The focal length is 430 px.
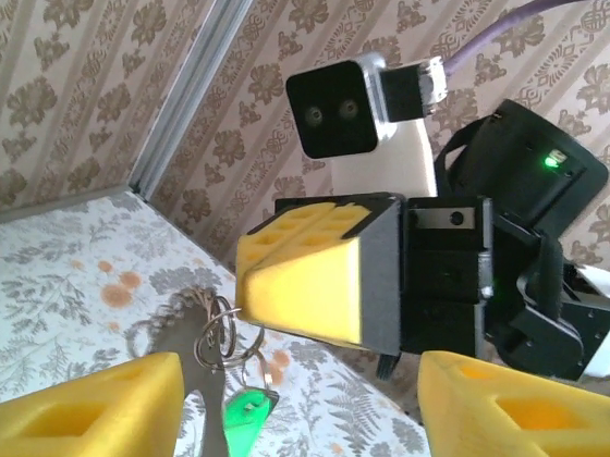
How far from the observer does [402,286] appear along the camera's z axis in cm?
18.0

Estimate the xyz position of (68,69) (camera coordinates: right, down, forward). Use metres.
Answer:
(-0.297, -0.200, 0.514)

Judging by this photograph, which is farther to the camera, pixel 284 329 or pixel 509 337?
pixel 509 337

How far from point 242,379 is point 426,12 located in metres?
0.578

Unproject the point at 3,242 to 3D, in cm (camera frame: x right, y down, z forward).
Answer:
(-37.8, 1.7, 51.8)

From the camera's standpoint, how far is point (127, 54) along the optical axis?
23.14 inches

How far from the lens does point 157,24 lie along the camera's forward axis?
1.961 ft

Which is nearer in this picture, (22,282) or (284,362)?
(22,282)

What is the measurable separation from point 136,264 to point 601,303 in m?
0.564

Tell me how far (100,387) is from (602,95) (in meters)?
0.708

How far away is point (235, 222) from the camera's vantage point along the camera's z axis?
806mm

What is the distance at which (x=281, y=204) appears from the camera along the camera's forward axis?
0.217 metres

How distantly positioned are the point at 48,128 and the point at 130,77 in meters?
0.143

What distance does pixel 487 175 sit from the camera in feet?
0.750

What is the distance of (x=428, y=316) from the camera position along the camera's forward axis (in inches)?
6.90

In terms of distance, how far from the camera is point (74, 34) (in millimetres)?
490

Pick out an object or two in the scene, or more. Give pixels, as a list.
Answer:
- green-headed key (241, 416)
- brown-tan keyring (229, 336)

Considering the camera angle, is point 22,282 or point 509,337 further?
point 22,282
